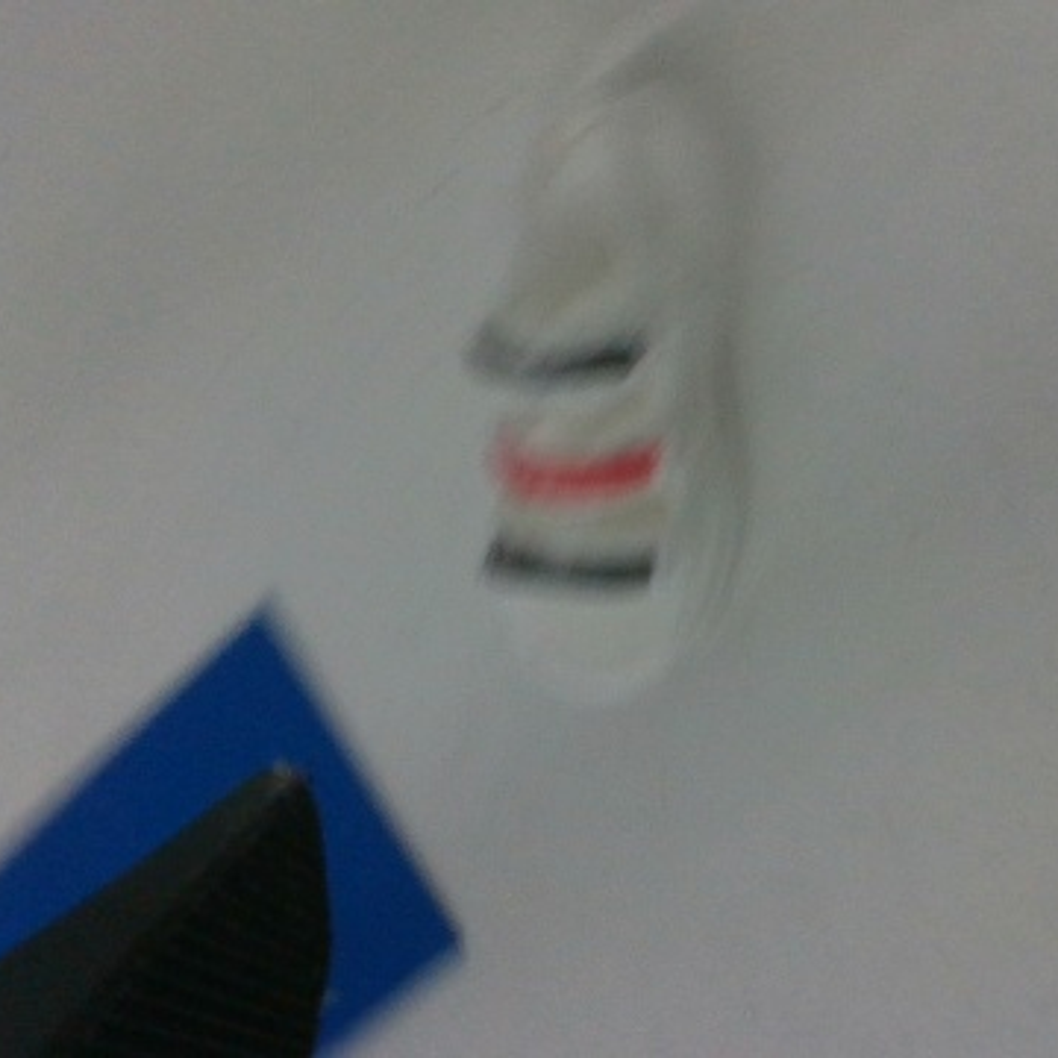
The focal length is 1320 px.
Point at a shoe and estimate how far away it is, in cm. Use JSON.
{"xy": [603, 427], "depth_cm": 27.0}
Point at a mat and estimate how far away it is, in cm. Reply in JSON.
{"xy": [227, 724], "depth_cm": 35.1}
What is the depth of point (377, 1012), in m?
0.33
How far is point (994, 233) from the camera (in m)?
0.29
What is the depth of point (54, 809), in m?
0.37
